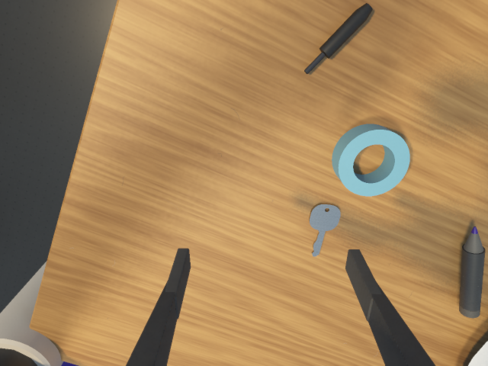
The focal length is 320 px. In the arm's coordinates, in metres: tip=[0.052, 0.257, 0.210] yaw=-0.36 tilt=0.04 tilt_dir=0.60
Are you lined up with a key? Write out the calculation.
Key: at (322, 222)
Going straight down, the gripper lands at: (254, 164)
Offset right in the picture ≈ 0.061 m
Offset up in the picture ≈ -0.054 m
Picture right, in the arm's axes = (cos(yaw), sin(yaw)) = (cos(-0.36), sin(-0.36)) = (0.936, -0.352)
Picture up, in the arm's axes = (-sin(yaw), cos(yaw)) = (0.352, 0.936)
Move = offset right * picture right + offset up * picture up = 0.061 * (0.936, -0.352) + (-0.054) * (0.352, 0.936) = (0.038, -0.072) m
Goal = tip + move = (0.052, 0.257) + (0.038, -0.072) = (0.090, 0.185) m
Distance to move = sqrt(0.038^2 + (-0.072)^2) = 0.081 m
Lined up (within 0.02 m)? 0.081 >= 0.02, so no
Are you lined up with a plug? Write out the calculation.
Plug: at (341, 34)
Going straight down, the gripper lands at: (254, 164)
Offset right in the picture ≈ 0.058 m
Offset up in the picture ≈ 0.098 m
Picture right, in the arm's axes = (cos(yaw), sin(yaw)) = (cos(-0.36), sin(-0.36)) = (0.936, -0.352)
Picture up, in the arm's axes = (-sin(yaw), cos(yaw)) = (0.352, 0.936)
Move = offset right * picture right + offset up * picture up = 0.058 * (0.936, -0.352) + 0.098 * (0.352, 0.936) = (0.089, 0.071) m
Goal = tip + move = (0.052, 0.257) + (0.089, 0.071) = (0.141, 0.328) m
Distance to move = sqrt(0.089^2 + 0.071^2) = 0.114 m
Lined up (within 0.02 m)? 0.114 >= 0.02, so no
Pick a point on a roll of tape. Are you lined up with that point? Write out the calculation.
Roll of tape: at (383, 172)
Going straight down, the gripper lands at: (254, 164)
Offset right in the picture ≈ 0.103 m
Offset up in the picture ≈ -0.004 m
Picture right, in the arm's axes = (cos(yaw), sin(yaw)) = (cos(-0.36), sin(-0.36)) = (0.936, -0.352)
Picture up, in the arm's axes = (-sin(yaw), cos(yaw)) = (0.352, 0.936)
Move = offset right * picture right + offset up * picture up = 0.103 * (0.936, -0.352) + (-0.004) * (0.352, 0.936) = (0.095, -0.040) m
Goal = tip + move = (0.052, 0.257) + (0.095, -0.040) = (0.147, 0.217) m
Distance to move = sqrt(0.095^2 + (-0.040)^2) = 0.103 m
Lined up (within 0.02 m)? 0.103 >= 0.02, so no
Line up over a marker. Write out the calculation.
Marker: at (471, 275)
Going straight down, the gripper lands at: (254, 164)
Offset right in the picture ≈ 0.200 m
Offset up in the picture ≈ -0.104 m
Picture right, in the arm's axes = (cos(yaw), sin(yaw)) = (cos(-0.36), sin(-0.36)) = (0.936, -0.352)
Picture up, in the arm's axes = (-sin(yaw), cos(yaw)) = (0.352, 0.936)
Move = offset right * picture right + offset up * picture up = 0.200 * (0.936, -0.352) + (-0.104) * (0.352, 0.936) = (0.151, -0.168) m
Goal = tip + move = (0.052, 0.257) + (0.151, -0.168) = (0.203, 0.089) m
Distance to move = sqrt(0.151^2 + (-0.168)^2) = 0.226 m
Lined up before the move (within 0.02 m)? 0.226 >= 0.02, so no
